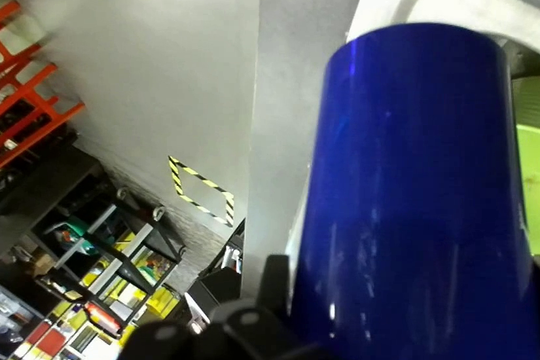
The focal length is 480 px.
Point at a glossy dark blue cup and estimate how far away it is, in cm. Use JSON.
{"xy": [412, 298], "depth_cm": 12.2}
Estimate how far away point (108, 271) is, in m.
3.106
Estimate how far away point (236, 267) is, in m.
0.834
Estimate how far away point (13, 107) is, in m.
2.820
